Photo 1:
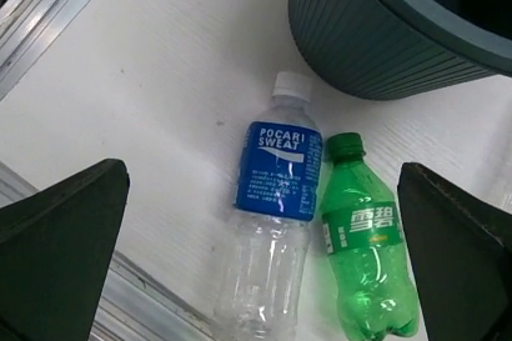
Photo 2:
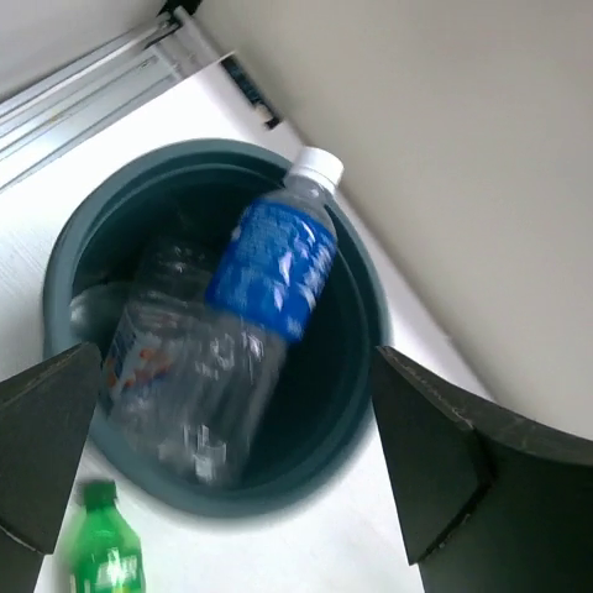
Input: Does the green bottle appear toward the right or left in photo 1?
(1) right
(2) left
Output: 1
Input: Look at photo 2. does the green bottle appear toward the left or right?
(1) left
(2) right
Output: 1
